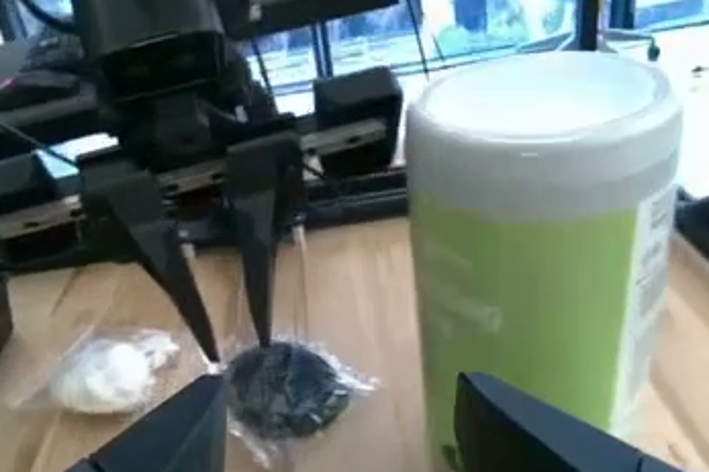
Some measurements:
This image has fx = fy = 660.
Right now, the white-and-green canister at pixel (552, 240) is 0.158 metres from the gripper tips.
